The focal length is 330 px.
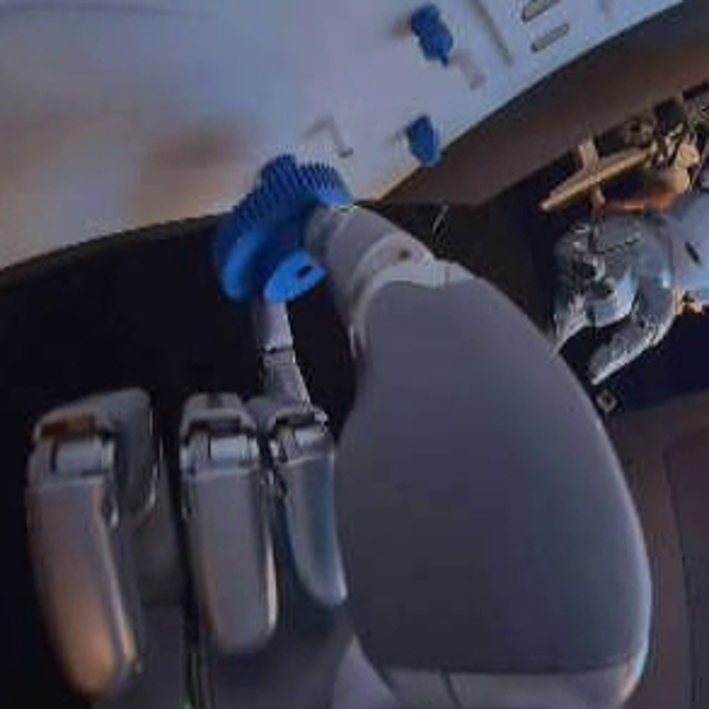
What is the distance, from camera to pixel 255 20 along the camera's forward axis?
3.15 inches

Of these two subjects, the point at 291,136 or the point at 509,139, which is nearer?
the point at 291,136

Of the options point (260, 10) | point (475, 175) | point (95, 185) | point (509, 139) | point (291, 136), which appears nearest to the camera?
point (260, 10)

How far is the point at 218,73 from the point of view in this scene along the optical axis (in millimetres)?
93

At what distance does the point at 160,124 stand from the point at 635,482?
109.38 inches

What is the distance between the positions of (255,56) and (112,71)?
4.9 centimetres

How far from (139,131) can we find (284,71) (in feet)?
0.190

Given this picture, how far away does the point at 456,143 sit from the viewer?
0.868 ft

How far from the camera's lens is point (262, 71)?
103 millimetres

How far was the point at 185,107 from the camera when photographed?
98 millimetres

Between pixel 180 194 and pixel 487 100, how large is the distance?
0.697 ft

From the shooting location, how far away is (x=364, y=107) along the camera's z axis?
0.158 m

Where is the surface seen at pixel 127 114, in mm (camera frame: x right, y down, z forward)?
(-77, -65, 83)

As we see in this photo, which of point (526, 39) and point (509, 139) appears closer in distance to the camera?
point (526, 39)

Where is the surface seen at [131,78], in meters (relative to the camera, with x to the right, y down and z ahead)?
(-0.068, -0.067, 0.073)

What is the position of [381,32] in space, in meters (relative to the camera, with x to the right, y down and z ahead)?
(0.010, -0.106, 0.109)

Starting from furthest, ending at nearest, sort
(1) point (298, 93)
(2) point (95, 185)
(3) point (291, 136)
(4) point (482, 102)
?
(4) point (482, 102)
(3) point (291, 136)
(1) point (298, 93)
(2) point (95, 185)

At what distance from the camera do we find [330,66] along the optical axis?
0.118 metres

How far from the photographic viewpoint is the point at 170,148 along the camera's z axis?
0.370 feet

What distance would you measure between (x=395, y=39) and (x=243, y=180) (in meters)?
0.098

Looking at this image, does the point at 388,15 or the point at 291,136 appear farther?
the point at 291,136

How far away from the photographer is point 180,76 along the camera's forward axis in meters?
0.084
